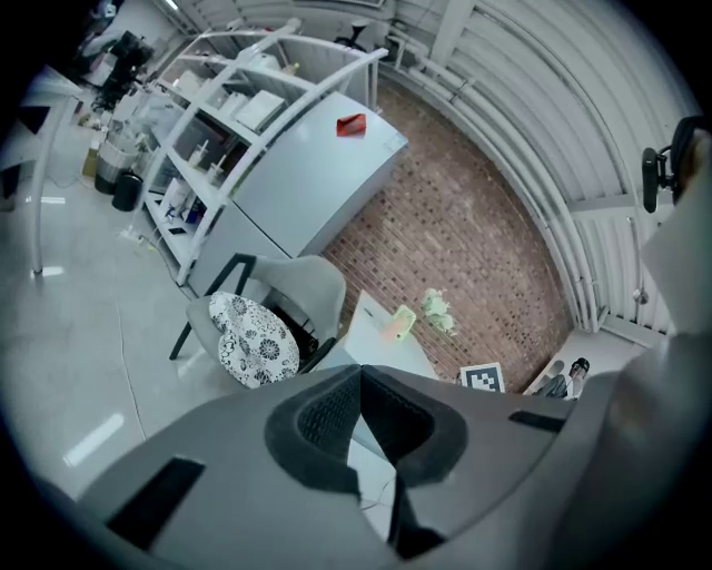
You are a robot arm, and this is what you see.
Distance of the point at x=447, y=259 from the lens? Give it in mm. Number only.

1406

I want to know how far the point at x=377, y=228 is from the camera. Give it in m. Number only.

1.372

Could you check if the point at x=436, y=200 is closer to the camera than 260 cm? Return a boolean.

True

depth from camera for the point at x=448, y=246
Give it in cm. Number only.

138.7

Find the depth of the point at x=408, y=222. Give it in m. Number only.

1.360

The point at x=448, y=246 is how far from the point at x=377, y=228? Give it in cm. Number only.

66.0

